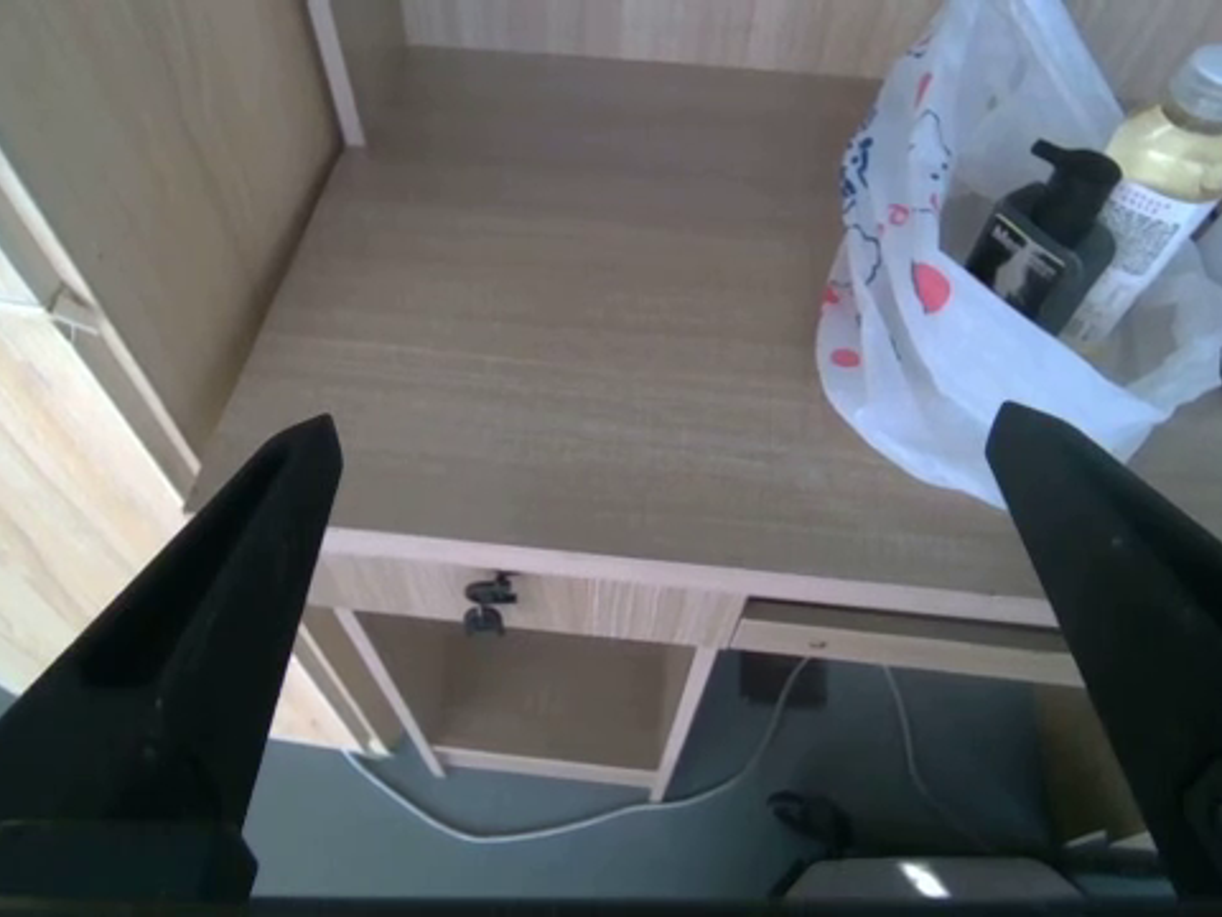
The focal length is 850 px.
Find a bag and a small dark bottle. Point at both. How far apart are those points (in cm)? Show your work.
Bag: at (930, 352), depth ≈ 43.9 cm
Small dark bottle: at (1045, 250), depth ≈ 45.0 cm
Gap across the image ≈ 8.7 cm
Depth gap = 45.0 - 43.9 = 1.1 cm
Straight-line distance = √(gap across the image² + depth gap²) = √(8.7² + 1.1²) = 8.8 cm
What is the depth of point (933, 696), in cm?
111.6
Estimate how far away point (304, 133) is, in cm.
57.5
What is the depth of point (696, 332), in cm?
53.1
